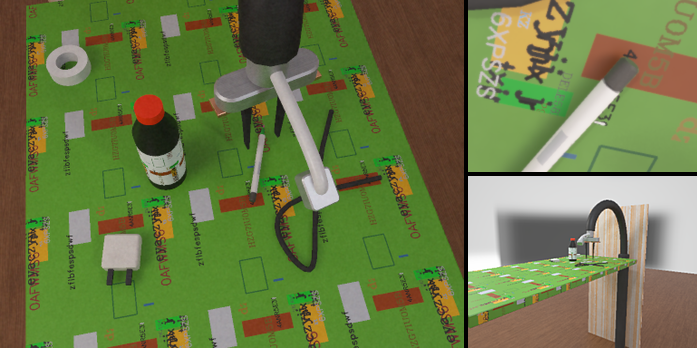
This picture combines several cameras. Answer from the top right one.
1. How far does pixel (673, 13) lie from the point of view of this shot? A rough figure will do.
About 13 centimeters.
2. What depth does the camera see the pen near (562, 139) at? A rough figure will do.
Estimated at 15 centimeters.
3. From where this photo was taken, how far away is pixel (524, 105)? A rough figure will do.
Estimated at 14 centimeters.
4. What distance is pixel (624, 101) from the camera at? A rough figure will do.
It's roughly 15 centimeters from the lens.
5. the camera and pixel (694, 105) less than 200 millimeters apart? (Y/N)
Y
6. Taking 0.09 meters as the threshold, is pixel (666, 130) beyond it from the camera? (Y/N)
Y
